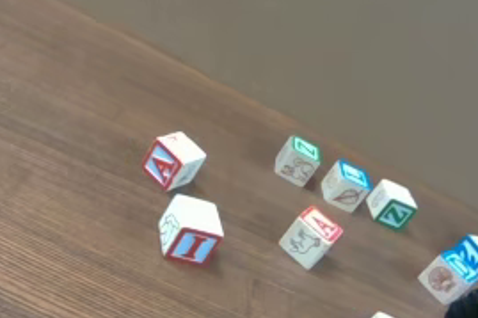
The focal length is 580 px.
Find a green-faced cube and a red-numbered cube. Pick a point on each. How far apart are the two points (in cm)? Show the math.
Green-faced cube: at (391, 205), depth: about 52.5 cm
Red-numbered cube: at (175, 159), depth: about 41.3 cm
Gap across the image: about 20.2 cm
Depth gap = 52.5 - 41.3 = 11.2 cm
Straight-line distance = sqrt(gap across the image^2 + depth gap^2) = sqrt(20.2^2 + 11.2^2) = 23.1 cm
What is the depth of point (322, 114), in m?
0.638
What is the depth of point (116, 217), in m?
0.374
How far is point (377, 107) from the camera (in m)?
0.626
